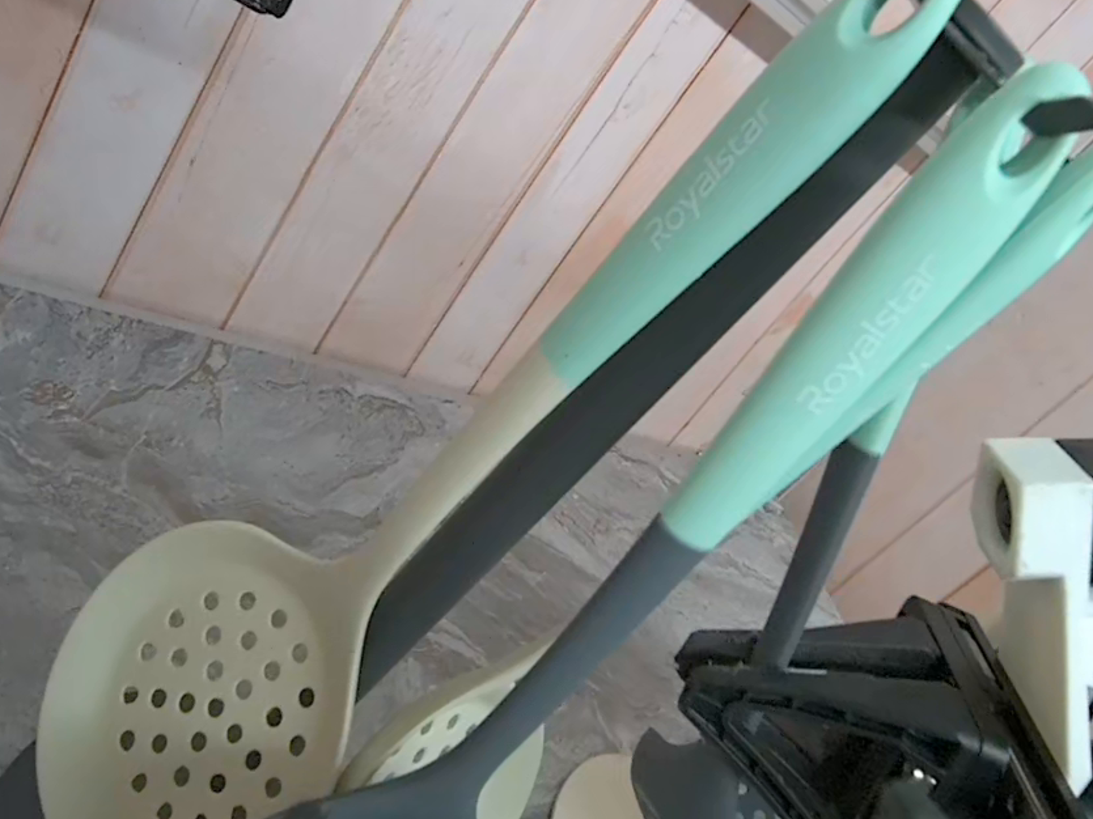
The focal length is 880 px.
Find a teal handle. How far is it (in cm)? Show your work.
Pixel: (967, 200)
Endpoints: (716, 543), (1067, 68)
Size in the image = √((1067 - 716)² + (543 - 68)²) = 591 px
Physical size ≈ 10.7 cm
Distance from the camera = focal length · physical size / size in the image = 880 · 10.7 / 591 = 15.9 cm
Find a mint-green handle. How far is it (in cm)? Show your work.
Pixel: (837, 69)
Endpoints: (719, 124), (789, 194)
Size in the image = √((789 - 719)² + (194 - 124)²) = 99 px
Physical size ≈ 1.9 cm
Distance from the camera = focal length · physical size / size in the image = 880 · 1.9 / 99 = 16.9 cm
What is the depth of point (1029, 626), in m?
0.232
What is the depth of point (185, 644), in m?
0.283
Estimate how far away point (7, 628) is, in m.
0.373
